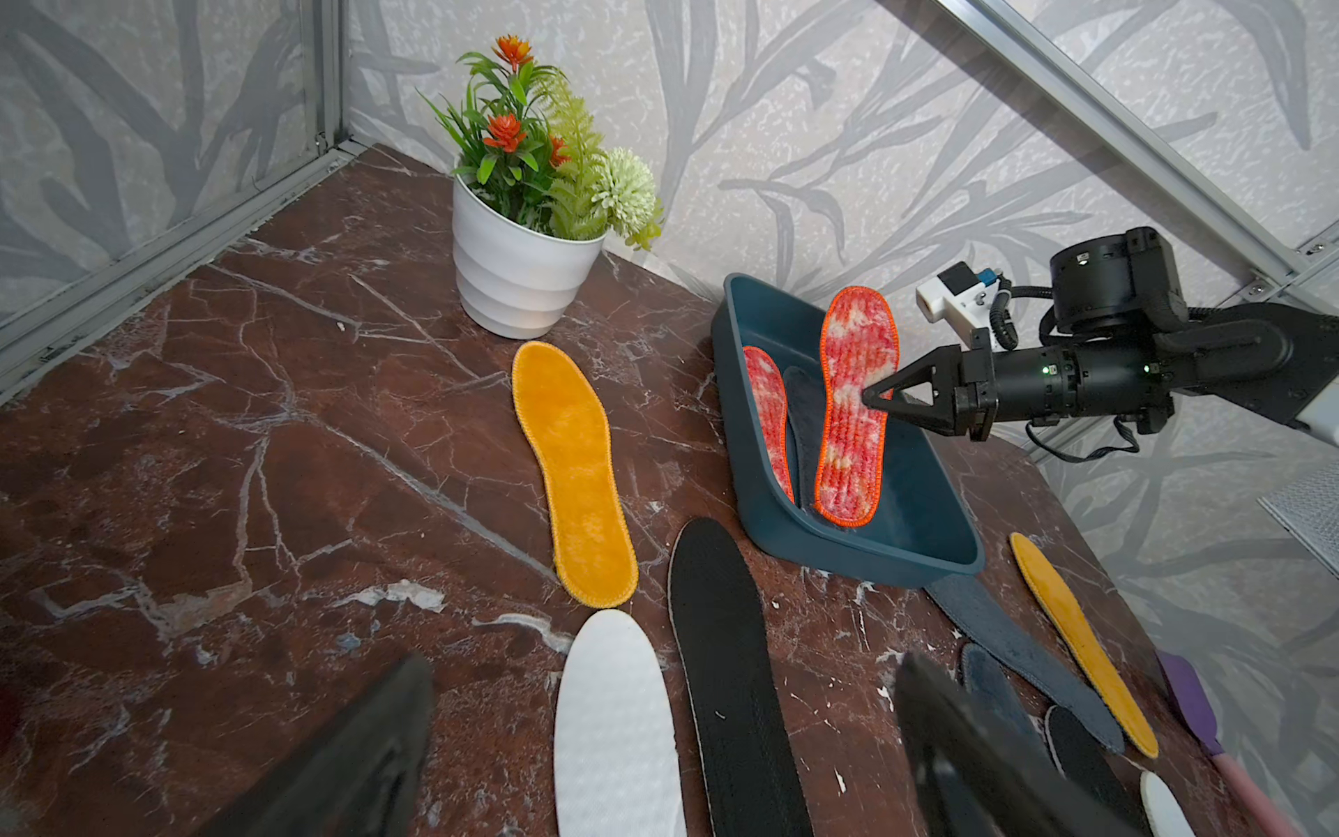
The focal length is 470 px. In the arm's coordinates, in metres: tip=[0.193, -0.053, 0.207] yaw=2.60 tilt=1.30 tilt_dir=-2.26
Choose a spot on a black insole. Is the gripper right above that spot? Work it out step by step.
Black insole: at (755, 797)
Spot straight below the gripper: (472, 824)
Gap right in the image ≈ 0.156 m
Gap up in the image ≈ 0.018 m
Image right, in the arm's axes = (cos(yaw), sin(yaw)) = (cos(2.60), sin(2.60)) = (-0.857, 0.516)
Image up, in the arm's axes = (-sin(yaw), cos(yaw)) = (-0.516, -0.857)
Move = gap right * image right + gap up * image up = 0.156 * (-0.857, 0.516) + 0.018 * (-0.516, -0.857) = (-0.143, 0.065) m
New position = tip + move = (0.193, -0.053) + (-0.143, 0.065) = (0.050, 0.012) m
Length of the move = sqrt((-0.143)^2 + 0.065^2) = 0.157 m
Lined up (within 0.02 m)? 0.157 >= 0.02, so no
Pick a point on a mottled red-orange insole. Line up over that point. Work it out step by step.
Mottled red-orange insole: at (858, 350)
Spot straight below the gripper: (472, 824)
Gap right in the image ≈ 0.253 m
Gap up in the image ≈ 0.345 m
Image right, in the arm's axes = (cos(yaw), sin(yaw)) = (cos(2.60), sin(2.60)) = (-0.857, 0.516)
Image up, in the arm's axes = (-sin(yaw), cos(yaw)) = (-0.516, -0.857)
Move = gap right * image right + gap up * image up = 0.253 * (-0.857, 0.516) + 0.345 * (-0.516, -0.857) = (-0.395, -0.165) m
New position = tip + move = (0.193, -0.053) + (-0.395, -0.165) = (-0.202, -0.218) m
Length of the move = sqrt((-0.395)^2 + (-0.165)^2) = 0.428 m
Lined up before the move (within 0.02 m)? 0.428 >= 0.02, so no
